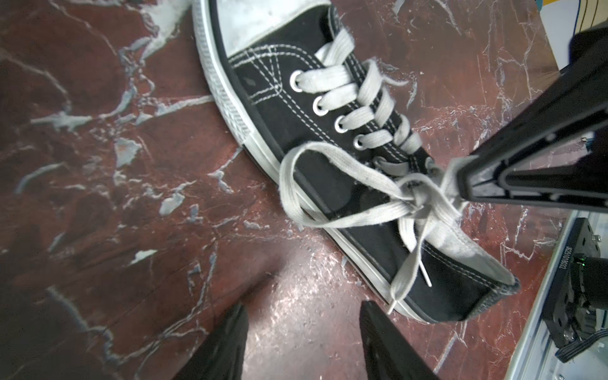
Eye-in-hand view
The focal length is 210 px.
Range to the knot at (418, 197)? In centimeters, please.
11.3 cm.
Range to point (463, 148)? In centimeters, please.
23.1 cm.
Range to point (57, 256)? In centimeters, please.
9.2 cm.
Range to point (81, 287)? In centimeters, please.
9.5 cm.
